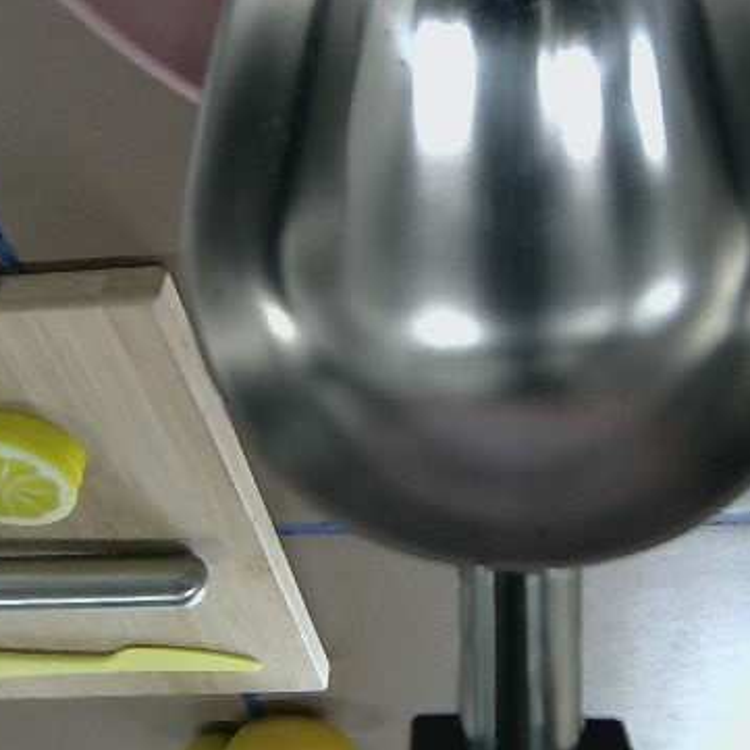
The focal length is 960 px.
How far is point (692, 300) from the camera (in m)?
0.137
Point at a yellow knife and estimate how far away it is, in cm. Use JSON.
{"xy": [146, 659], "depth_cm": 51.9}
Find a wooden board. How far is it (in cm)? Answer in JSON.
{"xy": [86, 350], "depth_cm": 34.7}
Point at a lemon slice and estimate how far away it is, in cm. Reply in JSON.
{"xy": [7, 468], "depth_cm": 37.2}
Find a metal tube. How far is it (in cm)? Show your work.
Position in the image: (520, 618)
Endpoints: (462, 660), (580, 660)
Size in pixels = 580 - 462 = 118 px
Real size ≈ 1.5 cm
Distance = focal length · real size / size in pixels = 960 · 1.5 / 118 = 12.2 cm
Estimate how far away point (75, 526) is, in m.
0.431
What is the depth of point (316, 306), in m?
0.134
